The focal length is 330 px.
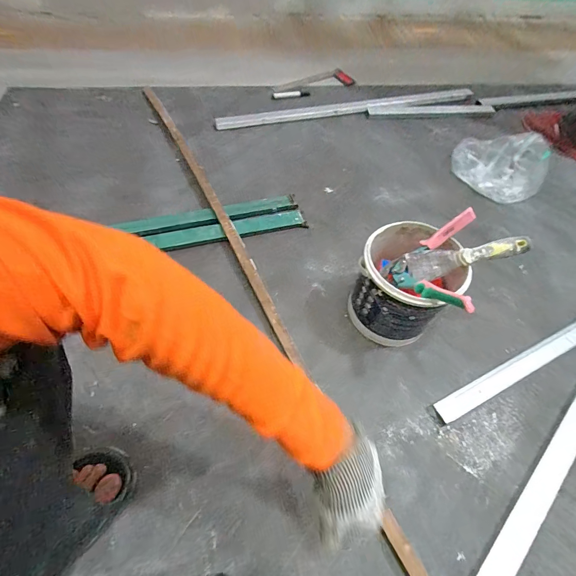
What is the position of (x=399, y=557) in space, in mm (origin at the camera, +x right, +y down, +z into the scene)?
(166, 401, 486)

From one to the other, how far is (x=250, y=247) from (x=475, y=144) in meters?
0.735

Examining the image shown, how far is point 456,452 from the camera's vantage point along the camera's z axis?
22.98 inches

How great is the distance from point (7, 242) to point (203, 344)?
127 millimetres

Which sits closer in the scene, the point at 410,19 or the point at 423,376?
the point at 423,376

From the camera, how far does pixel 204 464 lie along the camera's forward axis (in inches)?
22.39

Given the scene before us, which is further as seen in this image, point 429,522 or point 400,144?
point 400,144

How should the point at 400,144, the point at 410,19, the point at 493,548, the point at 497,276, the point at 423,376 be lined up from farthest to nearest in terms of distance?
the point at 410,19 → the point at 400,144 → the point at 497,276 → the point at 423,376 → the point at 493,548

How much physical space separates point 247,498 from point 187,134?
3.429ft

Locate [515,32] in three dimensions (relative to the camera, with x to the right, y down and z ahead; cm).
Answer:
(113.4, -127.3, 163.0)

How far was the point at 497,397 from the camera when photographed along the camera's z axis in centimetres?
64.1

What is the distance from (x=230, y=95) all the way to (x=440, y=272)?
986mm

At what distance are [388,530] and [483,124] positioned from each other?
119.4 cm

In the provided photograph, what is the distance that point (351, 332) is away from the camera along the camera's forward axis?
2.323 feet

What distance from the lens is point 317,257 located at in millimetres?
803

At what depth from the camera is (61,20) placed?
1.597 m

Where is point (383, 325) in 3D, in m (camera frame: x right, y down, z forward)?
(0.187, 0.073, 0.639)

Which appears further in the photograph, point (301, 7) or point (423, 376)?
point (301, 7)

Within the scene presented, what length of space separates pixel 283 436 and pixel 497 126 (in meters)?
1.248

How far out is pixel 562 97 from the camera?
1081 millimetres

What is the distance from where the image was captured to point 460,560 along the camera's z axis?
502mm

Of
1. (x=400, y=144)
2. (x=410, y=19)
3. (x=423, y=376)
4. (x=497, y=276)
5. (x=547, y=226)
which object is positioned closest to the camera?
(x=423, y=376)

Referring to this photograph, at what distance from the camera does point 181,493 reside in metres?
0.543
